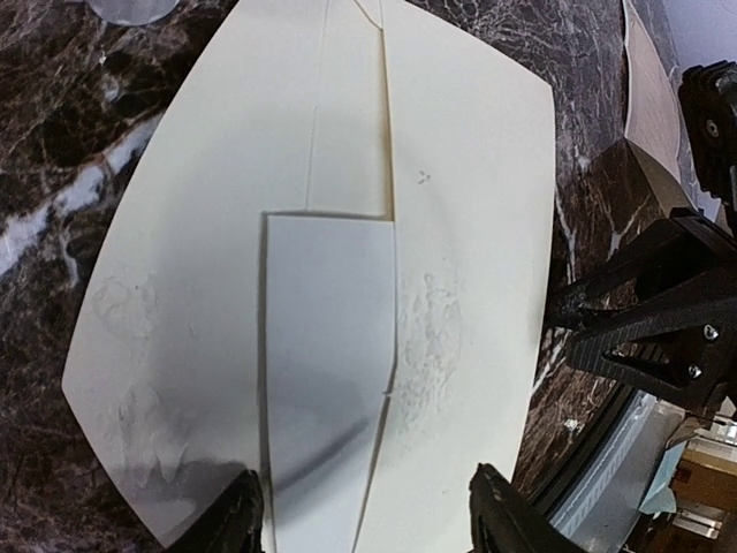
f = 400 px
* **closer: the spot at pixel (401, 514) or the spot at pixel (236, 381):** the spot at pixel (236, 381)
* **farther item, the spot at pixel (116, 521) vs the spot at pixel (287, 502):** the spot at pixel (287, 502)
* **depth of the spot at pixel (212, 211):** 0.08 m
* **range to the spot at pixel (676, 375):** 0.13 m
* **the spot at pixel (240, 380) depth estimate:** 0.09 m
* **d(the spot at pixel (287, 502), the spot at pixel (240, 380)):** 0.04 m
